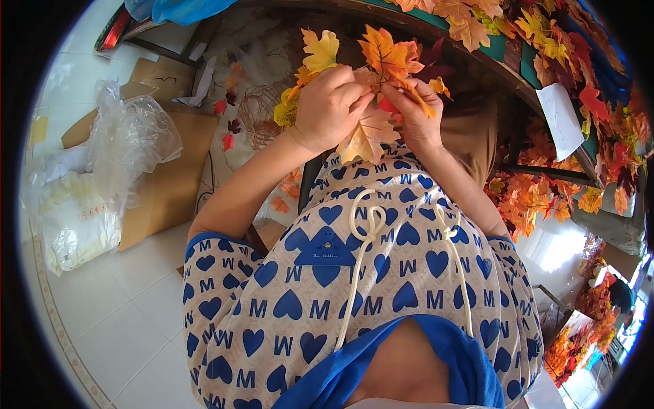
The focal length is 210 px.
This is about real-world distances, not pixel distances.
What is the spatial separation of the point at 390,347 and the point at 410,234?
0.392 ft

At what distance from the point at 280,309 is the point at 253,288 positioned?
0.032 metres

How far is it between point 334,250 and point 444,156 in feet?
0.688

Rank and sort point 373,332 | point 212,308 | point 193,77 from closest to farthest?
point 373,332
point 212,308
point 193,77

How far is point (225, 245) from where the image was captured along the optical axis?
0.259 meters

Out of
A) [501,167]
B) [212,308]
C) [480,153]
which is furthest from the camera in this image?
[501,167]

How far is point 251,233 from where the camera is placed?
34.9cm

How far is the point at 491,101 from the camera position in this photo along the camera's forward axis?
453 millimetres

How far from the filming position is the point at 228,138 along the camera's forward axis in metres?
1.044

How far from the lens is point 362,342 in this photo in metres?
0.134

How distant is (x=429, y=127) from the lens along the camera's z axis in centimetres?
25.3

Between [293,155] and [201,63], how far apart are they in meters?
1.555

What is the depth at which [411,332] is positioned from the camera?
0.513 ft

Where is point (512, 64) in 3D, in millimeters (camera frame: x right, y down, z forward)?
(299, -247, 205)

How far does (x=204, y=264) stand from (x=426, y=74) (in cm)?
40.5

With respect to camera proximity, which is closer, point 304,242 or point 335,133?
point 304,242

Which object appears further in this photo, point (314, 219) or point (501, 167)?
point (501, 167)

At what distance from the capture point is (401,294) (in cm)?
17.3

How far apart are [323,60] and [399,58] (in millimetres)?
124

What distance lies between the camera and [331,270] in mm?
192

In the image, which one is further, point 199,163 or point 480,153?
point 199,163

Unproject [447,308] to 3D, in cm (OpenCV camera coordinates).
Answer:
(9.9, 9.4, 16.1)

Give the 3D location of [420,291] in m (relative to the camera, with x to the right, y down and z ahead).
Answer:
(0.075, 0.079, 0.176)
